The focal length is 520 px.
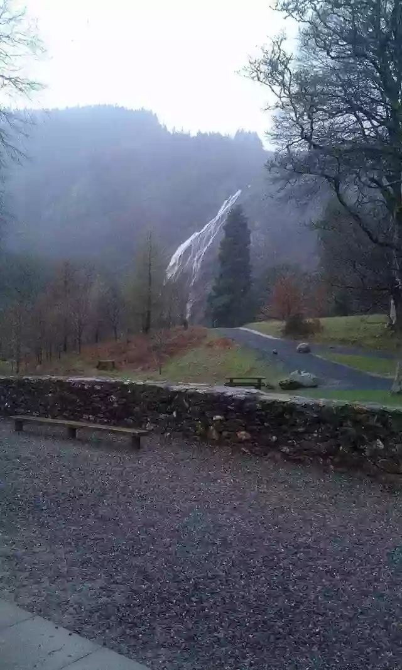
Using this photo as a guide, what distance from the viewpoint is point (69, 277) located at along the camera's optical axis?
60.8 ft

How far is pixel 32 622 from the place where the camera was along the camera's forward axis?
2805 mm

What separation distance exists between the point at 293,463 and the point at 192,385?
2.27 metres

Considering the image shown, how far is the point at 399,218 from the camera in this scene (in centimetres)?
1212

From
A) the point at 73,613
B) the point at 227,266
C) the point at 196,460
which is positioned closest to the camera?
the point at 73,613

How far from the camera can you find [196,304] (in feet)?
86.0

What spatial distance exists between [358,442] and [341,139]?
7.68 metres

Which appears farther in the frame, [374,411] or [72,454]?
[72,454]

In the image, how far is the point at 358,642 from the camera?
265 centimetres

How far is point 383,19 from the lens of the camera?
1020cm

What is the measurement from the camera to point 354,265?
553 inches

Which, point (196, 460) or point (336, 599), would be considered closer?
point (336, 599)

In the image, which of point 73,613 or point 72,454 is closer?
point 73,613

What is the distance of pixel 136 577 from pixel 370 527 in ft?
6.68

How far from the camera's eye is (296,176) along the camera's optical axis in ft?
40.1

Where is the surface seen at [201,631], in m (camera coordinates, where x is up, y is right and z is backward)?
(-1.56, 0.00, -2.75)

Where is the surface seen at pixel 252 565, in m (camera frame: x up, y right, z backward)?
(-1.55, 0.35, -3.52)

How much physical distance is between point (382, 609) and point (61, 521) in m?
2.70

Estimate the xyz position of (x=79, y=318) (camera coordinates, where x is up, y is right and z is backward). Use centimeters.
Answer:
(48, -367, -1577)

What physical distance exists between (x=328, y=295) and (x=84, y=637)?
20.1 meters

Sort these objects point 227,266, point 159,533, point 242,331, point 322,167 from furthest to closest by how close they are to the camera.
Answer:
point 227,266 → point 242,331 → point 322,167 → point 159,533

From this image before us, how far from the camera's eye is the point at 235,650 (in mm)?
2584

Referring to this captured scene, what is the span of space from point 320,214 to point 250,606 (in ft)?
49.7
